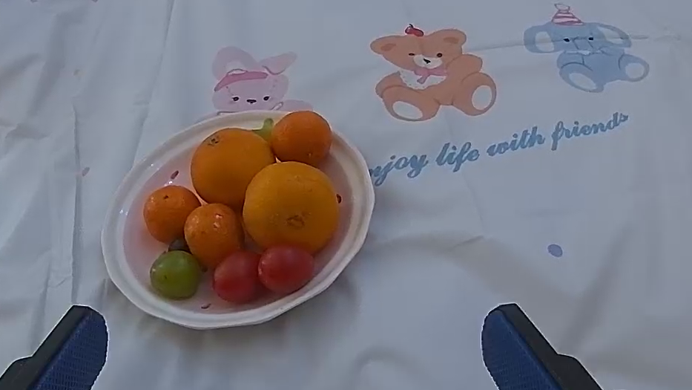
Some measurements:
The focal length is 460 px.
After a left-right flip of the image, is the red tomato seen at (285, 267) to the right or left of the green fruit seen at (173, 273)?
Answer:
Left
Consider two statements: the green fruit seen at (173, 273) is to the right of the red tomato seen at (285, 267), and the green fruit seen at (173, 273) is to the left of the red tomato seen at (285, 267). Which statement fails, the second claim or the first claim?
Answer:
The first claim
